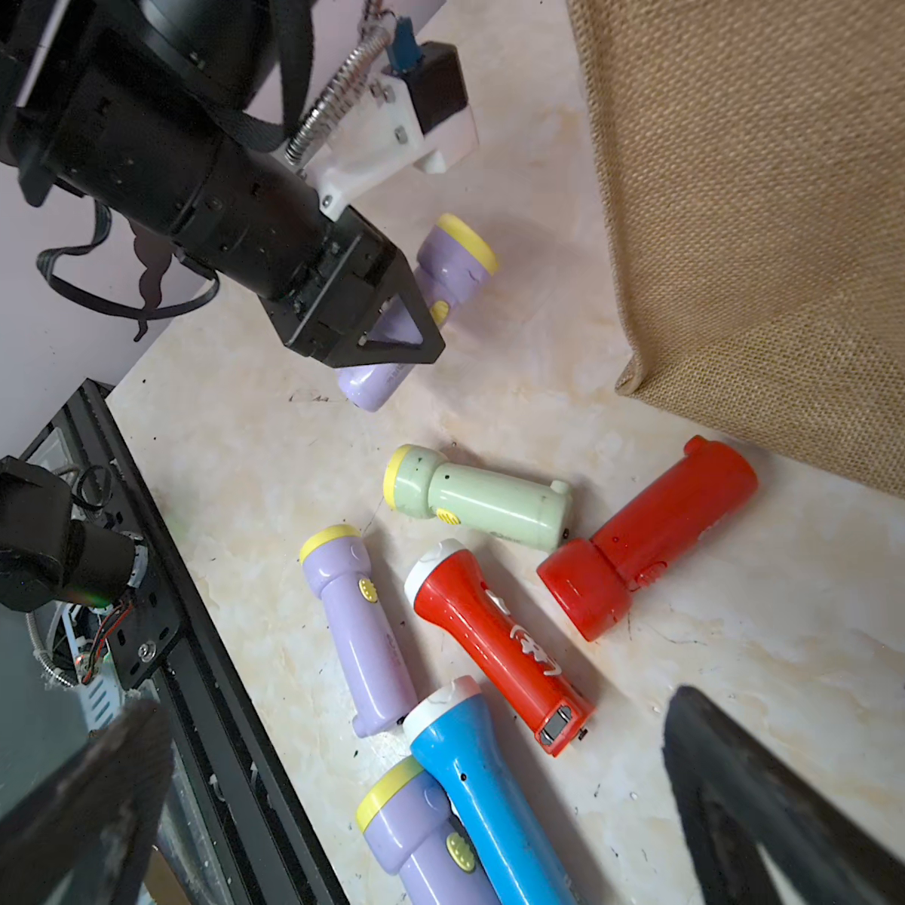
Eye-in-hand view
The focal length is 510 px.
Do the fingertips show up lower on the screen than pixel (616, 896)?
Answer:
nope
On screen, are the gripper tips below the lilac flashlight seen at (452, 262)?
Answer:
yep
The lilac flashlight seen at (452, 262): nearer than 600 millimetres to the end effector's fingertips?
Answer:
yep
